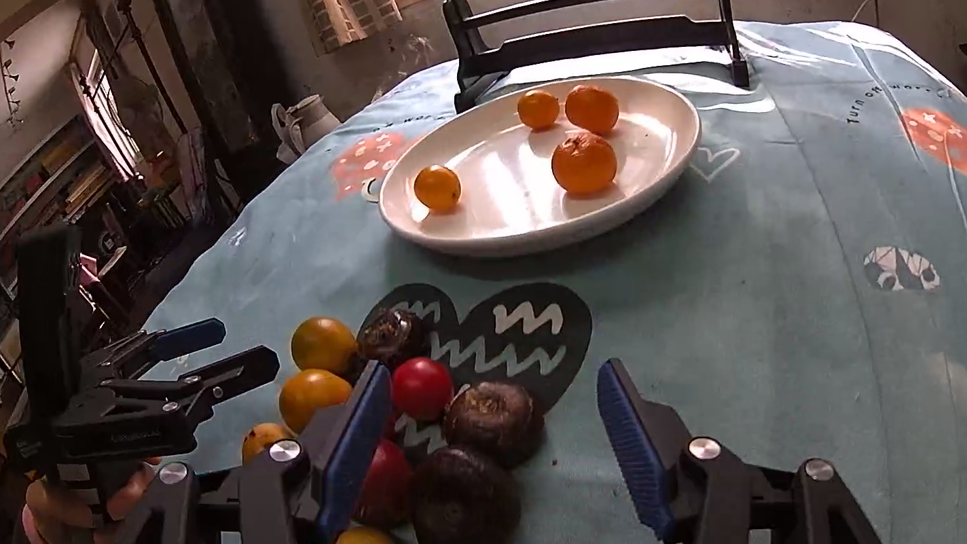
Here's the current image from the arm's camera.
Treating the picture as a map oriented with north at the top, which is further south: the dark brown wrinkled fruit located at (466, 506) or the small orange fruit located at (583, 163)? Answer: the dark brown wrinkled fruit
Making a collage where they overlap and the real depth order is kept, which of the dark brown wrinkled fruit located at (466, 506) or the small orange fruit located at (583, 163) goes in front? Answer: the dark brown wrinkled fruit
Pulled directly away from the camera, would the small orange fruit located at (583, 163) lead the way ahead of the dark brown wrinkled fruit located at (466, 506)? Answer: yes
